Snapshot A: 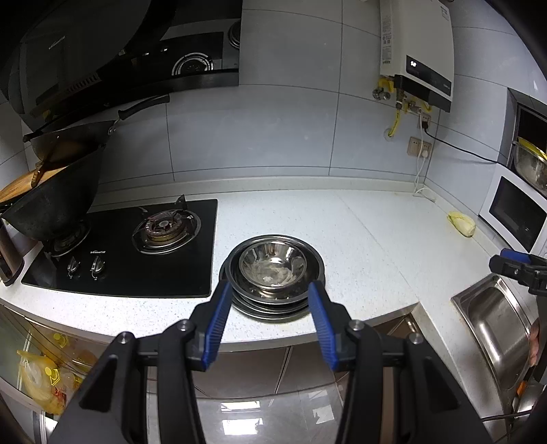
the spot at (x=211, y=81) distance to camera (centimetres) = 47.0
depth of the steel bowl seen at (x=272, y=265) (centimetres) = 42.8
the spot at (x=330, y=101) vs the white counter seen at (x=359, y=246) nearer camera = white counter seen at (x=359, y=246)
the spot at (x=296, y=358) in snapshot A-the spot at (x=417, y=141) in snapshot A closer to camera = spot at (x=296, y=358) in snapshot A
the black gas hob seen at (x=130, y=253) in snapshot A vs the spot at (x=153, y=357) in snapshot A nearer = spot at (x=153, y=357) in snapshot A
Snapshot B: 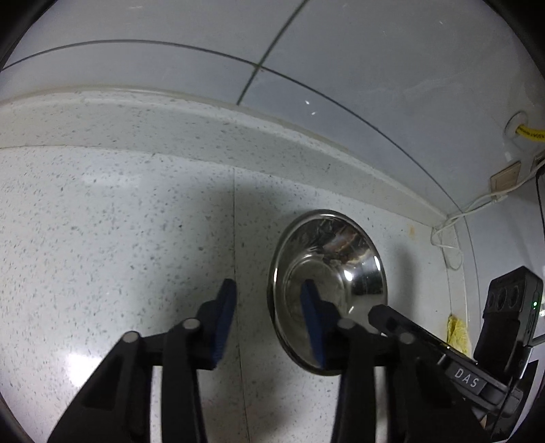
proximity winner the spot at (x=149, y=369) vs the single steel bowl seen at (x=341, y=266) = spot at (x=149, y=369)
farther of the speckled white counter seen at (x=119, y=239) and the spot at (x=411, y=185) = spot at (x=411, y=185)
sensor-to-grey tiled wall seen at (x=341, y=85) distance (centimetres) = 10.2
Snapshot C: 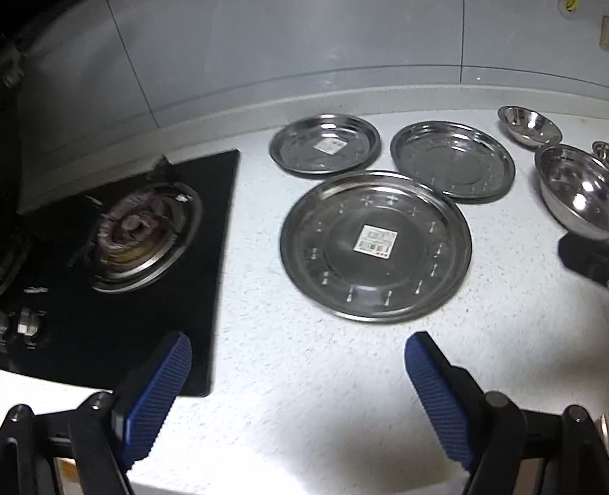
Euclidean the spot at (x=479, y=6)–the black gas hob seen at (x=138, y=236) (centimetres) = 65.4
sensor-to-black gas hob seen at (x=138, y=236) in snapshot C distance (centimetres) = 37.0
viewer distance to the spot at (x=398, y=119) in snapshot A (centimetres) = 61.7
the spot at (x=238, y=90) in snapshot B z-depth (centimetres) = 10.3
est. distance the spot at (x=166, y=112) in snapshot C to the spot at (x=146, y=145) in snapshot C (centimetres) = 8.0
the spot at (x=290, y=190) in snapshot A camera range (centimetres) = 76.6
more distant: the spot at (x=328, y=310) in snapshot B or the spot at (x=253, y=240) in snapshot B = spot at (x=253, y=240) in snapshot B
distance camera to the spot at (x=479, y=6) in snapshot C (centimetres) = 36.9
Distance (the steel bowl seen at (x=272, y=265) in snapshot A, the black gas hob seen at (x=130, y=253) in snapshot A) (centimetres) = 35.5
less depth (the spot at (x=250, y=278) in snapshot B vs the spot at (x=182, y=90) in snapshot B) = spot at (x=182, y=90) in snapshot B
